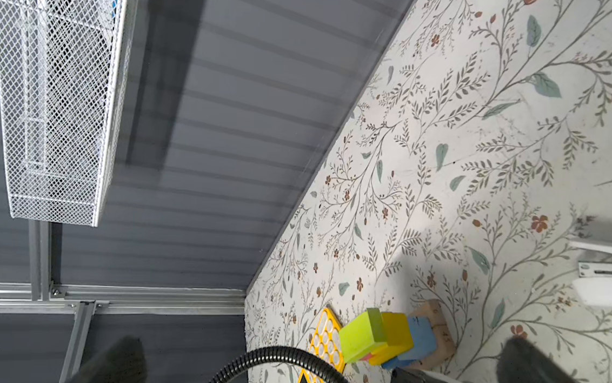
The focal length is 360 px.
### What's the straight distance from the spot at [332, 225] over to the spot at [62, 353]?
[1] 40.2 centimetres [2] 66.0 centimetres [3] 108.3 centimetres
[2]

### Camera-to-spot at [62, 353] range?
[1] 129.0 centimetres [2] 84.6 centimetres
[2]

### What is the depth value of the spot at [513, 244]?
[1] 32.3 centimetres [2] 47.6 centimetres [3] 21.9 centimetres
[1]

